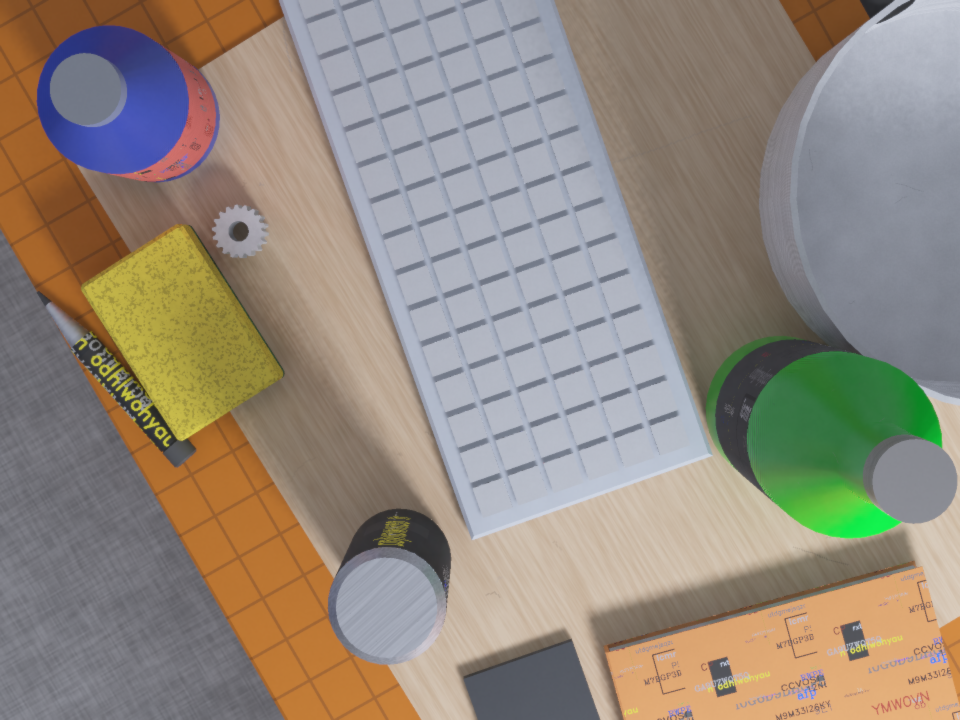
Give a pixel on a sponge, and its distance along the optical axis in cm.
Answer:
(182, 330), 92.3 cm

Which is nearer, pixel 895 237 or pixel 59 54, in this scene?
pixel 59 54

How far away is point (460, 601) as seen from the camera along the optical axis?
3.161ft

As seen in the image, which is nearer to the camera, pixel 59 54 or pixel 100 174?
pixel 59 54

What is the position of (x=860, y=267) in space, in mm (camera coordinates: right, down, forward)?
(194, -47, 949)

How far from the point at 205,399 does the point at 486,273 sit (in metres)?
0.153

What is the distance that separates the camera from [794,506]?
0.764m

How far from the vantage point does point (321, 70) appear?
93.4cm

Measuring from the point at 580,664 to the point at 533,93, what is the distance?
0.292 m

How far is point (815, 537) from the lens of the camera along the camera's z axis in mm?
961

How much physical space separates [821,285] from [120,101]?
37.1cm

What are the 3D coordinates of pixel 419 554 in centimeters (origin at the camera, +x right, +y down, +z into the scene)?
(-2.7, 8.7, 83.7)

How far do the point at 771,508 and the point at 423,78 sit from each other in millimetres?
282

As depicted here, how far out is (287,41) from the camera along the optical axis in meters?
0.947

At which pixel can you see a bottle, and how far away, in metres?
(127, 106), 0.803 metres

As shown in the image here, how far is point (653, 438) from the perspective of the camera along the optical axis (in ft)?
3.098

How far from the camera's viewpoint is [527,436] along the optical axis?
94.1 centimetres

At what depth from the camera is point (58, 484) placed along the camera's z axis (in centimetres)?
176.5
